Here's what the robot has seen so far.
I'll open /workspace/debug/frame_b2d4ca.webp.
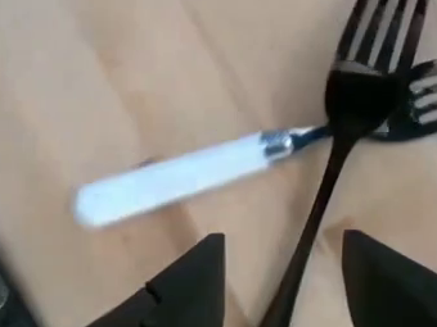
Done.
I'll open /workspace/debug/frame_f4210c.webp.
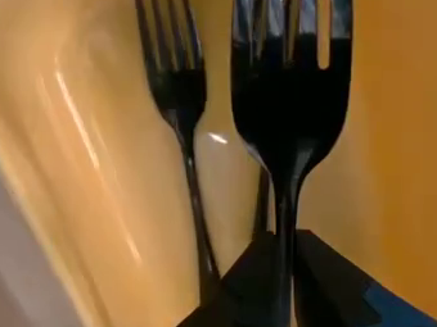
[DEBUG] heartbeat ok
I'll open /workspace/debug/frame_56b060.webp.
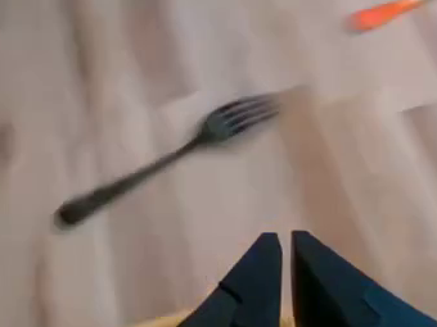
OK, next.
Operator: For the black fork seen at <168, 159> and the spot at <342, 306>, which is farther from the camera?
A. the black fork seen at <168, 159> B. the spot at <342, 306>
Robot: A. the black fork seen at <168, 159>
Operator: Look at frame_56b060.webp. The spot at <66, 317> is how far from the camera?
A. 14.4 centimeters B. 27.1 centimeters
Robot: B. 27.1 centimeters
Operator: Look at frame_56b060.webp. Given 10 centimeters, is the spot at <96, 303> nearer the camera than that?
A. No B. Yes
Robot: A. No
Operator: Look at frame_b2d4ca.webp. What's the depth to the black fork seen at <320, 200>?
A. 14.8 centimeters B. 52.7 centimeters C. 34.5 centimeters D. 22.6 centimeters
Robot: A. 14.8 centimeters
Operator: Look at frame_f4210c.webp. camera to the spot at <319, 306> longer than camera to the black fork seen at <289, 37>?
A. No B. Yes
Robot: A. No
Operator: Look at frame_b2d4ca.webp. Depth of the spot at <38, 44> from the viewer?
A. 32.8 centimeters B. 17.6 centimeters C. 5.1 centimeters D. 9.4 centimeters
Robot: B. 17.6 centimeters
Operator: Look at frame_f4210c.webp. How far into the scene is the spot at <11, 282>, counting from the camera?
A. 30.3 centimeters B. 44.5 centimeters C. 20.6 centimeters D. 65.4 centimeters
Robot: C. 20.6 centimeters
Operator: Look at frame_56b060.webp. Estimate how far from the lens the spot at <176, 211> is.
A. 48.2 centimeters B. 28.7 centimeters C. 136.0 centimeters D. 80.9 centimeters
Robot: B. 28.7 centimeters
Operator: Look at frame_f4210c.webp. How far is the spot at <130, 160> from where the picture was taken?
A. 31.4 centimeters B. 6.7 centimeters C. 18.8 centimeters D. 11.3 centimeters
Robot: C. 18.8 centimeters
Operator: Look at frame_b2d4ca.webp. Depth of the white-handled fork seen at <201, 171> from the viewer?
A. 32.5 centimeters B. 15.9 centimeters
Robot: B. 15.9 centimeters
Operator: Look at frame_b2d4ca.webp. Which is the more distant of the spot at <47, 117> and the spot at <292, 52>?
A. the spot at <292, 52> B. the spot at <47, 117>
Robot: B. the spot at <47, 117>
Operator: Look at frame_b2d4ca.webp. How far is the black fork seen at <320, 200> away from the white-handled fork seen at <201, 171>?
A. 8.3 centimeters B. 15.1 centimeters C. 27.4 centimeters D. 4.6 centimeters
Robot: D. 4.6 centimeters
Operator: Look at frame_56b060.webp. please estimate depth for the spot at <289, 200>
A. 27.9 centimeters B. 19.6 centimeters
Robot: A. 27.9 centimeters
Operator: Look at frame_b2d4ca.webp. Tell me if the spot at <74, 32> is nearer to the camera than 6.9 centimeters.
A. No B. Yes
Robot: A. No
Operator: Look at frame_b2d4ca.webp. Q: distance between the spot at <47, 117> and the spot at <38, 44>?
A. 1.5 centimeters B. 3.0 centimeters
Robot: B. 3.0 centimeters
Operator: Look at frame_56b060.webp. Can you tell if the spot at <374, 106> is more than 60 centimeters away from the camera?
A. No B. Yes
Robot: A. No
